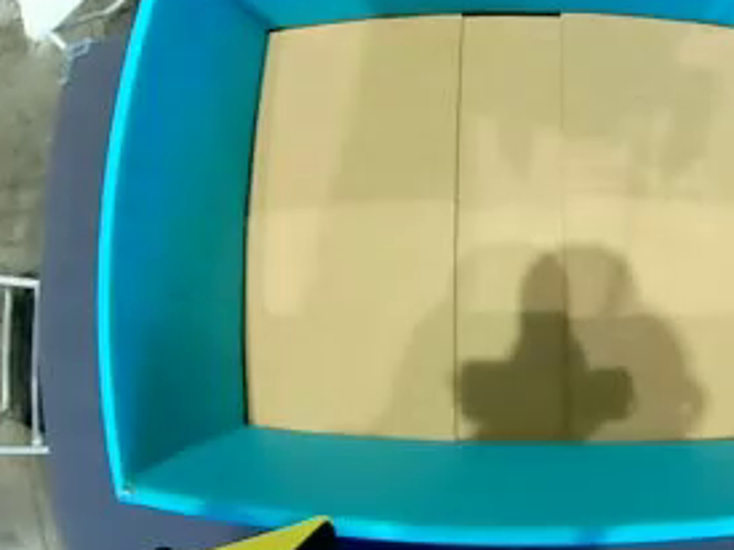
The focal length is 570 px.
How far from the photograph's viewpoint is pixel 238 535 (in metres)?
0.378

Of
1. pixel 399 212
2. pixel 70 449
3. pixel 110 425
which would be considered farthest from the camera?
pixel 70 449

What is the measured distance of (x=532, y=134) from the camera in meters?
0.332

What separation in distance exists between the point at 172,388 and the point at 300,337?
0.098 metres

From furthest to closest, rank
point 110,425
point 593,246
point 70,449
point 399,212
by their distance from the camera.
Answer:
1. point 70,449
2. point 399,212
3. point 593,246
4. point 110,425

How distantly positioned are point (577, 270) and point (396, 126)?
0.148m

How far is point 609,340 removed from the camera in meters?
0.308

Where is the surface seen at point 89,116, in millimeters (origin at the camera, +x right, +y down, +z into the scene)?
(-261, -141, 456)

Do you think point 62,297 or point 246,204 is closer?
point 246,204

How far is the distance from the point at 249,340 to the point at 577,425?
0.221 meters

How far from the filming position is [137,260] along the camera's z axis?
0.911ft

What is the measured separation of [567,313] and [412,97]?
171 millimetres

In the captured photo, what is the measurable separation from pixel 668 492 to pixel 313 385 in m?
0.228

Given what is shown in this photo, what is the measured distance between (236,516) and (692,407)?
0.262 m

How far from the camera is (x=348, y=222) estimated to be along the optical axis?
364 millimetres

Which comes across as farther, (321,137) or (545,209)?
(321,137)

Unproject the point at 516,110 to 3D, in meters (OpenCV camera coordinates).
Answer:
(0.089, -0.104, 0.336)

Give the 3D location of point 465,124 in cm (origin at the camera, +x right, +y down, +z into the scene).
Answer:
(5.9, -9.6, 34.5)

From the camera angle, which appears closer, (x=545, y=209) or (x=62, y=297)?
(x=545, y=209)

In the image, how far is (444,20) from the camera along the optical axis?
35.6 centimetres

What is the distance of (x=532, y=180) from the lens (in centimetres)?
33.0

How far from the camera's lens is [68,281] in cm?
44.7

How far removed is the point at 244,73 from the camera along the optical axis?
36.9 cm
